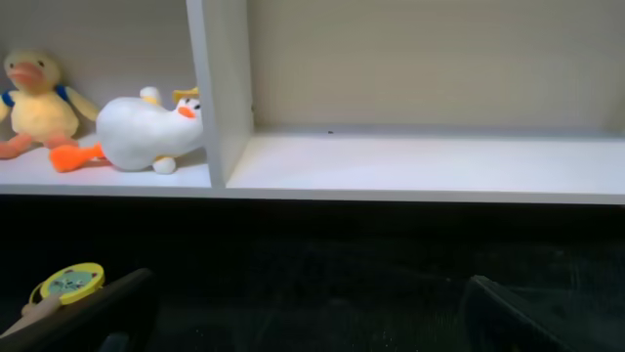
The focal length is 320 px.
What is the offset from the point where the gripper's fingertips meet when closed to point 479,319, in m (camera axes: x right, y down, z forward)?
(0.046, 0.008, -0.013)

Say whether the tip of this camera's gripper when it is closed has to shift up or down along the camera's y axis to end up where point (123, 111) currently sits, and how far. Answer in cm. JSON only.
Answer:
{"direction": "up", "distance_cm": 9.4}

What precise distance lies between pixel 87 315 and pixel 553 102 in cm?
57.8

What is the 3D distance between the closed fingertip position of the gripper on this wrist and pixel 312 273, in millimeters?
232

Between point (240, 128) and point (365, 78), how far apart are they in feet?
0.629

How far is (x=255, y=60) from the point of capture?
1.412 feet

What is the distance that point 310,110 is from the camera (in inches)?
18.28

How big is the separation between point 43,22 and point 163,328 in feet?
1.289

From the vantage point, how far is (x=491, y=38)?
421 millimetres

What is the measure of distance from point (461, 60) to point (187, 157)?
14.81 inches

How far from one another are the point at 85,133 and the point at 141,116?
0.545 ft

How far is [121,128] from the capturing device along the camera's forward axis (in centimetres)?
29.9

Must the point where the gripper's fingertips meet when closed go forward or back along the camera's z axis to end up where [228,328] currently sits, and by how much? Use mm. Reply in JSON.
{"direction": "forward", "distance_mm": 170}

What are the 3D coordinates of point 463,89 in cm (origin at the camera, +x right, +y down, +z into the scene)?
(21.7, -12.7, 45.2)

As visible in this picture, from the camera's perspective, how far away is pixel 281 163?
14.19 inches

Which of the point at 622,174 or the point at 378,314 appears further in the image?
the point at 622,174

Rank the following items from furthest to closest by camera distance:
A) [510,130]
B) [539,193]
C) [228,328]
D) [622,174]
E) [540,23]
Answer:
[510,130] > [540,23] > [622,174] > [539,193] > [228,328]

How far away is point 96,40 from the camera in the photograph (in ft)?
1.304

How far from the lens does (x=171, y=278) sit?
31.8 cm

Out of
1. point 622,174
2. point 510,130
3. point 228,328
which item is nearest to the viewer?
point 228,328

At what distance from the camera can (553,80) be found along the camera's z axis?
1.462 ft

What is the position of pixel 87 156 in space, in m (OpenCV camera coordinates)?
(-0.233, -0.023, 0.332)

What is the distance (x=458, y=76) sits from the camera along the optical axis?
1.455 ft

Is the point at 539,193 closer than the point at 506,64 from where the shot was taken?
Yes

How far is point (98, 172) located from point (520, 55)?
538 millimetres

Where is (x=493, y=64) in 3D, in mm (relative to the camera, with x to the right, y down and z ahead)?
(251, -158, 436)
